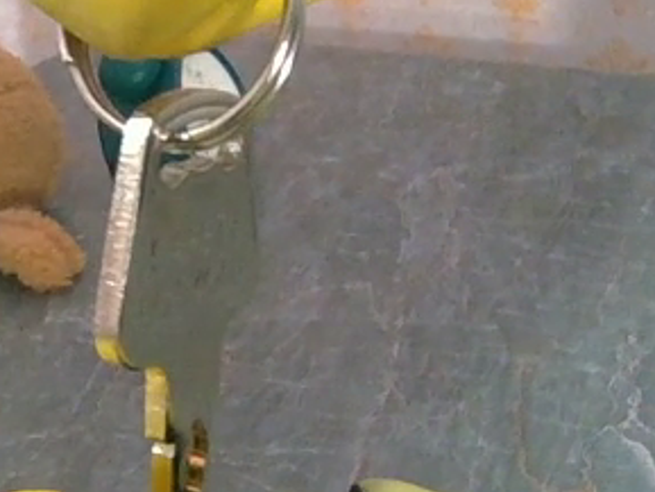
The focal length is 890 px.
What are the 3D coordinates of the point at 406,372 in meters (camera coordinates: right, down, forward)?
(0.029, 0.049, 0.358)

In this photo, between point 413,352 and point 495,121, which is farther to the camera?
point 495,121

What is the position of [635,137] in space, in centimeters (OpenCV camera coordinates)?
(16.5, -6.0, 51.0)

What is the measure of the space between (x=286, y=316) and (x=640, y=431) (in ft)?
0.48

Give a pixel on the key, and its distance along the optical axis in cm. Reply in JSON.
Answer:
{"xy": [184, 280], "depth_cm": 8.2}

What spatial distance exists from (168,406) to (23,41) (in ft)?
2.32

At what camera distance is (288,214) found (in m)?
0.47

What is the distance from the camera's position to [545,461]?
0.32m

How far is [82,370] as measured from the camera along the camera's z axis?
0.37 m

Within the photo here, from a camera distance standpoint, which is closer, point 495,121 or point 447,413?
point 447,413

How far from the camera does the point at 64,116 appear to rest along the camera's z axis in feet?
2.02

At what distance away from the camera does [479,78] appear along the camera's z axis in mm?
602

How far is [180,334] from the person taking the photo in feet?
0.27

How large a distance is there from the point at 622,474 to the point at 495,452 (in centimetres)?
4.0

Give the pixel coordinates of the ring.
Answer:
(259,75)

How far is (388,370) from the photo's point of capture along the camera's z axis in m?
0.36

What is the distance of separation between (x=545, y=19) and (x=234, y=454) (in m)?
0.45

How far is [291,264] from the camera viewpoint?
43.0 centimetres

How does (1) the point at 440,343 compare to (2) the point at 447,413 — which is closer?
(2) the point at 447,413
